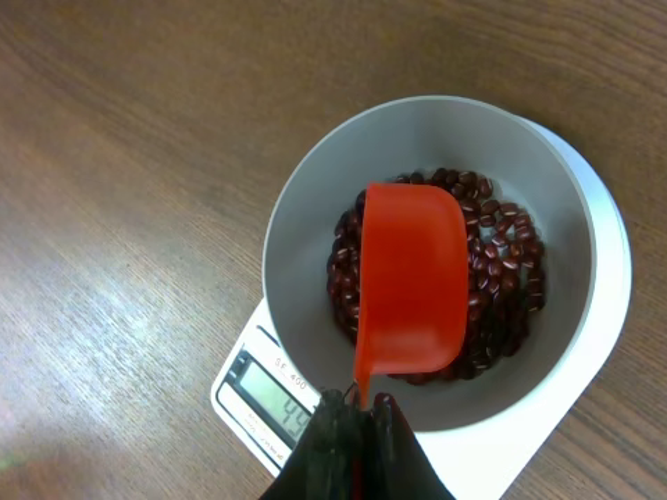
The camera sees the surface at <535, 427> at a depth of 187 mm.
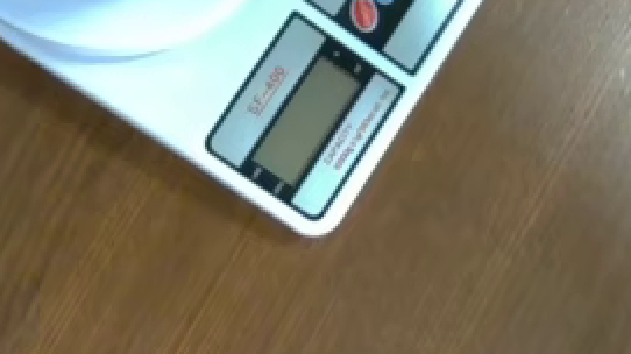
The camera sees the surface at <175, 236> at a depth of 319 mm.
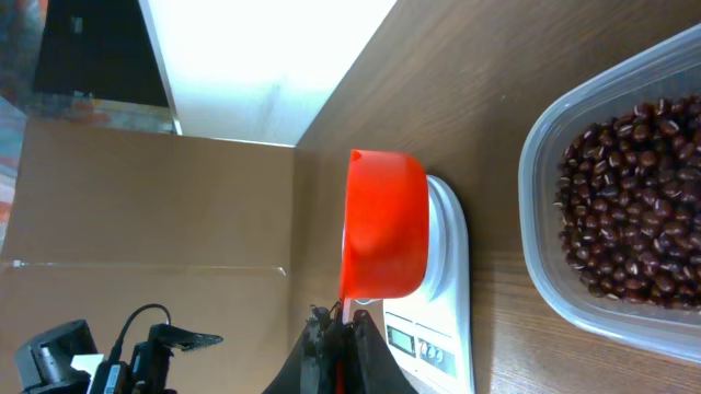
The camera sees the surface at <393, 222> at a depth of 99 mm.
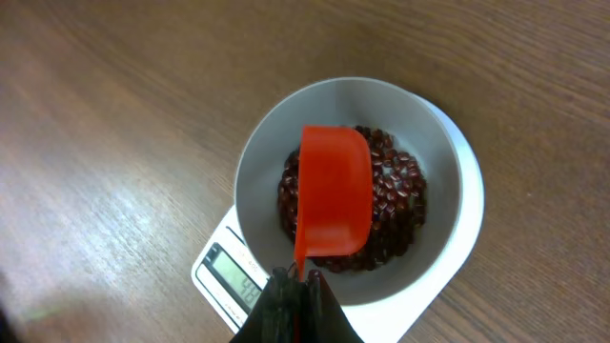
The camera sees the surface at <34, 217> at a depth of 373 mm.
